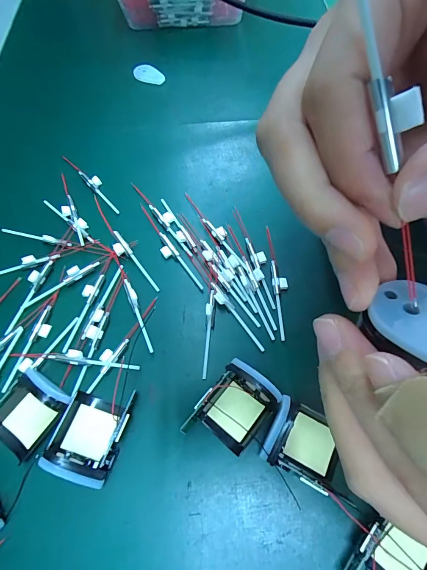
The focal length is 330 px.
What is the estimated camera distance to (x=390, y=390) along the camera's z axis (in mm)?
78

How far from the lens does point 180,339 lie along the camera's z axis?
0.222 meters

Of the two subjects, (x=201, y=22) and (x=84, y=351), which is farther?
(x=201, y=22)

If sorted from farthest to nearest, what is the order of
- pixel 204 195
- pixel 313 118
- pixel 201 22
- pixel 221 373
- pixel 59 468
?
pixel 201 22
pixel 204 195
pixel 221 373
pixel 59 468
pixel 313 118

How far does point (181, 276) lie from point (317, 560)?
0.597 feet

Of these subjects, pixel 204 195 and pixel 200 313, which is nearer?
pixel 200 313

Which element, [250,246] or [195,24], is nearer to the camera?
[250,246]

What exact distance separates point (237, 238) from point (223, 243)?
1.3cm

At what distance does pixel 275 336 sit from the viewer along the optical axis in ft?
0.719

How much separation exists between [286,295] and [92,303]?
0.137m

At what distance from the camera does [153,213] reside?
0.265 m

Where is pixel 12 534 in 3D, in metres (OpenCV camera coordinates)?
(-0.106, 0.132, 0.172)

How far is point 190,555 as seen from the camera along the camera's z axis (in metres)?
0.168

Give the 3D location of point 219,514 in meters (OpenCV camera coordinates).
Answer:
(0.003, 0.123, 0.176)

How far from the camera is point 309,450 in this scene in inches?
7.33

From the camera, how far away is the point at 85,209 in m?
0.264

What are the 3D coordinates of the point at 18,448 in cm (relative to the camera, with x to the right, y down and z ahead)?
(-11.3, 9.5, 19.0)

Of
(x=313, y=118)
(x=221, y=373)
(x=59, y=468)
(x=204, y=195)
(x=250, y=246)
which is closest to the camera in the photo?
(x=313, y=118)

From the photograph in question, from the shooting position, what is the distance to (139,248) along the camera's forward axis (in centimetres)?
25.1

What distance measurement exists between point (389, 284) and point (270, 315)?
0.420ft

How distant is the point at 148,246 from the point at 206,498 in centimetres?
17.0

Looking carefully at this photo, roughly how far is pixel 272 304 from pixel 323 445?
0.299 ft

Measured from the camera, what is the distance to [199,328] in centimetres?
22.4
